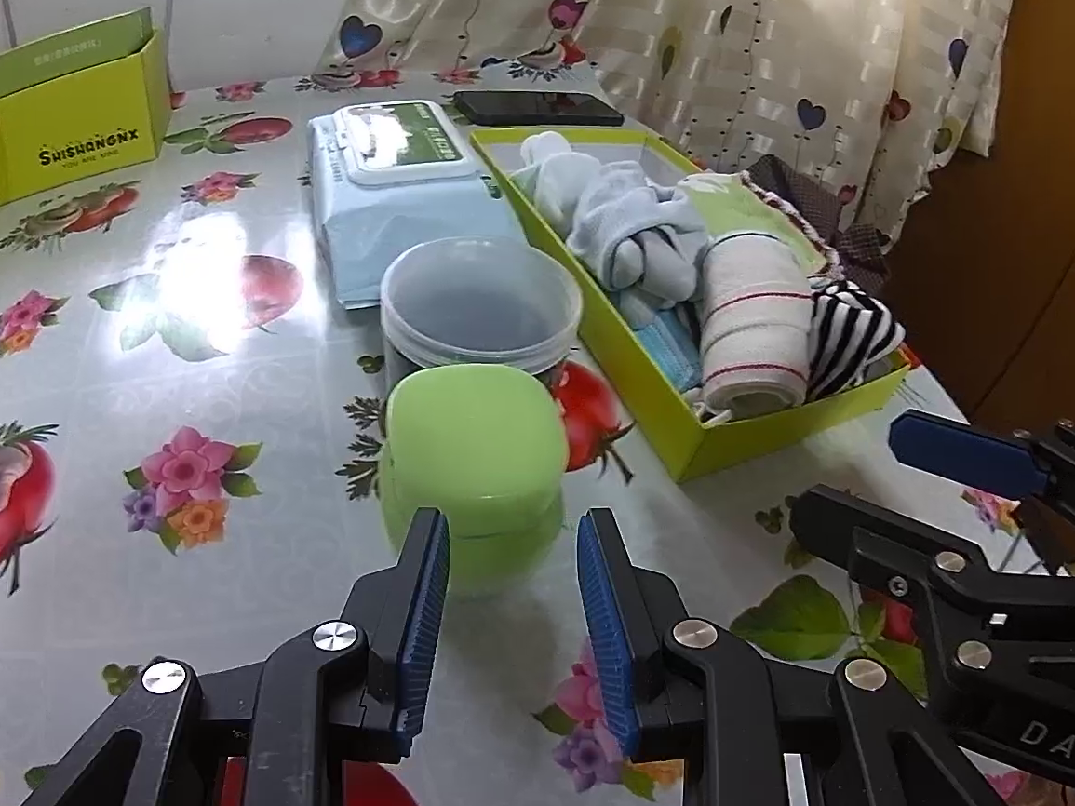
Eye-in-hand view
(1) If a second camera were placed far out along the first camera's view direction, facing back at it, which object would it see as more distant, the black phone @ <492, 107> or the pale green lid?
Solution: the pale green lid
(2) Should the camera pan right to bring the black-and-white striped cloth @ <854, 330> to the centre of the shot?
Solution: yes
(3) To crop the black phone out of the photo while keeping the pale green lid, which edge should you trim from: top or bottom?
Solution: top
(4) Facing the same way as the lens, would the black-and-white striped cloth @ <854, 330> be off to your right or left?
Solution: right
